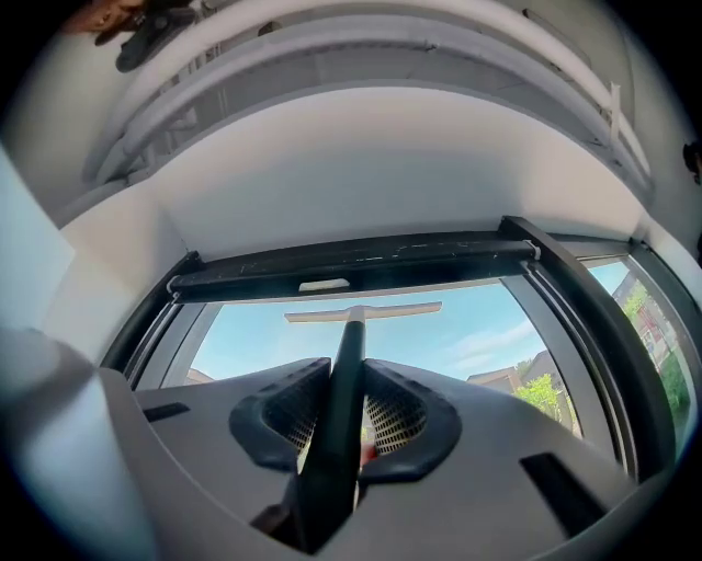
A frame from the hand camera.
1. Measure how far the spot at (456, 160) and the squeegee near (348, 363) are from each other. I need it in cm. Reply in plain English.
The vector from the spot at (456, 160) to the squeegee near (348, 363) has a length of 39.1 centimetres.
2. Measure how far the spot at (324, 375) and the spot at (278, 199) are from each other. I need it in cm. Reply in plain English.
The vector from the spot at (324, 375) to the spot at (278, 199) has a length of 34.7 centimetres.
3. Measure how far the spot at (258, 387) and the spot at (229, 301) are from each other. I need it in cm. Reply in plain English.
The vector from the spot at (258, 387) to the spot at (229, 301) has a length of 28.6 centimetres.
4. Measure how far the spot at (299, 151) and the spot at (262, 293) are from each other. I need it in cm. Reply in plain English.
The vector from the spot at (299, 151) to the spot at (262, 293) has a length of 26.7 centimetres.
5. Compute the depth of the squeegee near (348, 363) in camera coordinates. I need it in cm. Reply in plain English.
Seen from the camera, the squeegee near (348, 363) lies at a depth of 10.7 centimetres.
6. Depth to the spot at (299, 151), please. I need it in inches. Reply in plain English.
Seen from the camera, the spot at (299, 151) lies at a depth of 10.1 inches.
